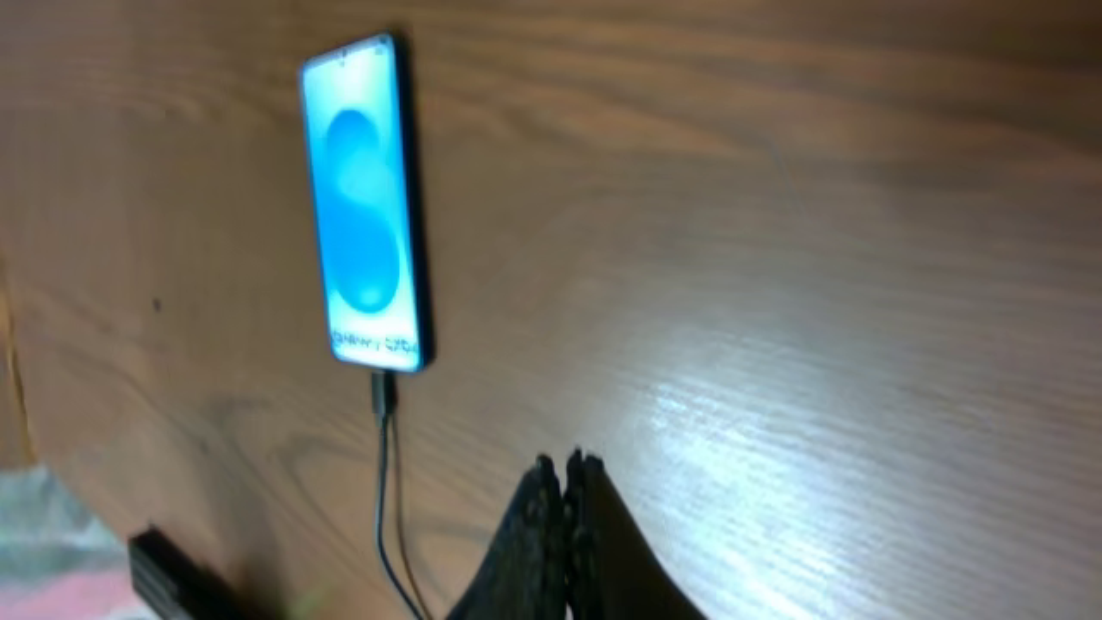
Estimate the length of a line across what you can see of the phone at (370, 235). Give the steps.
Physical size ≈ 15.9 cm
Opposite edges: (351, 43), (383, 367)
Apparent size = √((383 - 351)² + (367 - 43)²) = 326 px
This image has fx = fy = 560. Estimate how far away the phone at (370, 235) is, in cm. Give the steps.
Distance from the camera = focal length × physical size / apparent size = 560 × 15.9 / 326 = 27.3 cm
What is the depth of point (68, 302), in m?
0.57
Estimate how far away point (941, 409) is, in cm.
16.5
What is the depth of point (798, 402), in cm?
18.7
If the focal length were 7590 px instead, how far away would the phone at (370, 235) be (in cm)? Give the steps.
Distance from the camera = focal length × physical size / apparent size = 7590 × 15.9 / 326 = 370.2 cm
